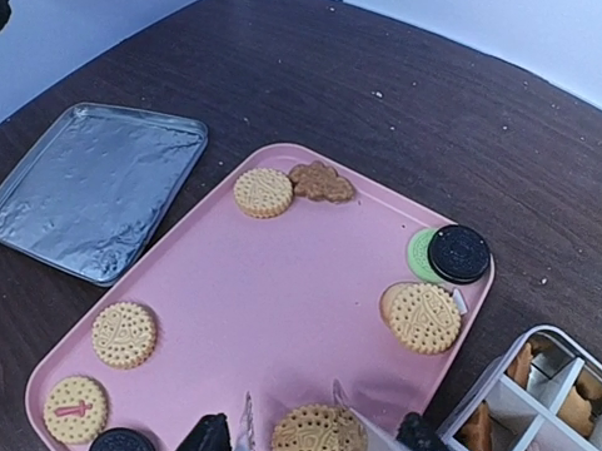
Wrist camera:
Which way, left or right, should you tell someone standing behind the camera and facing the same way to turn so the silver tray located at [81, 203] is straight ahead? Left
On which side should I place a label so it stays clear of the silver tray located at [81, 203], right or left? Right
